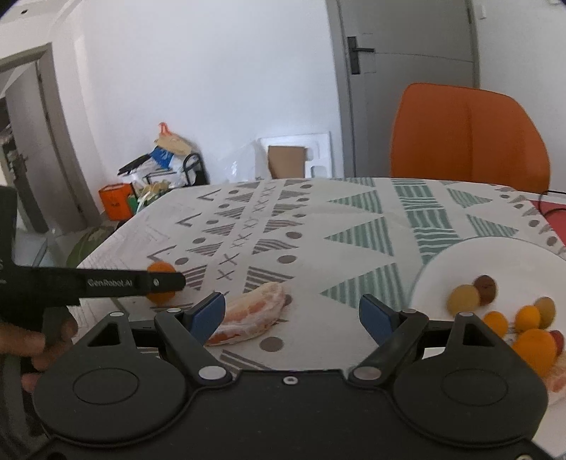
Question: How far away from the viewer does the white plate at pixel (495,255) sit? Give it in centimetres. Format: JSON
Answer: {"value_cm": 19.2}

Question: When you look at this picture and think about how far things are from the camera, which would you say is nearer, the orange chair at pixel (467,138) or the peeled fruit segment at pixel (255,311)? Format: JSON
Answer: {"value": "peeled fruit segment"}

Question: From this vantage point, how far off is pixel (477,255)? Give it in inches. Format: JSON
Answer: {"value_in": 7.7}

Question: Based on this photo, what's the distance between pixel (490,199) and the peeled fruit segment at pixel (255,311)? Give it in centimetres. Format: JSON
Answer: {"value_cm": 37.4}

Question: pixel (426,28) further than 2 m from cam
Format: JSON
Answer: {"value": false}

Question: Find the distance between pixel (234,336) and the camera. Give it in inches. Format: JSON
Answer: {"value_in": 7.8}

